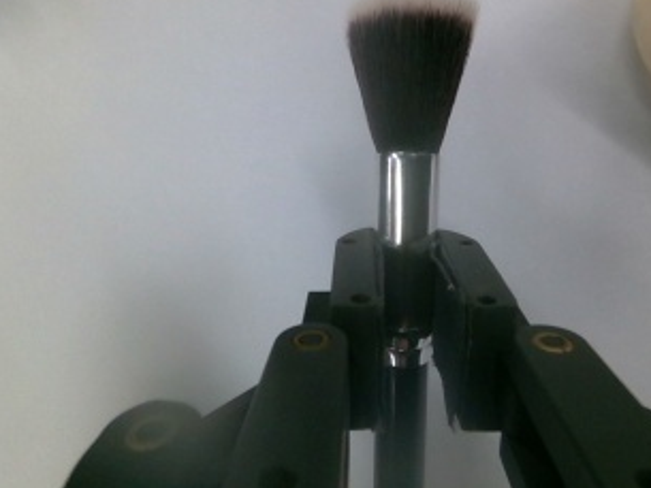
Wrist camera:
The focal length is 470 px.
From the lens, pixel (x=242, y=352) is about 17.2 cm away.
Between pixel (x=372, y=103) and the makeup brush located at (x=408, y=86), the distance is 0.8 cm.
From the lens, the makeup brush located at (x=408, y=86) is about 7.7 cm away.
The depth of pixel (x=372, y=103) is 8.2 cm.
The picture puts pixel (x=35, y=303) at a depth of 20.3 cm.
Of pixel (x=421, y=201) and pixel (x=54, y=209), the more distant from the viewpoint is pixel (x=54, y=209).
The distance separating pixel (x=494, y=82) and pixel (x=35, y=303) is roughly 20.7 cm.
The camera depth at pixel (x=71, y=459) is 18.0 cm.
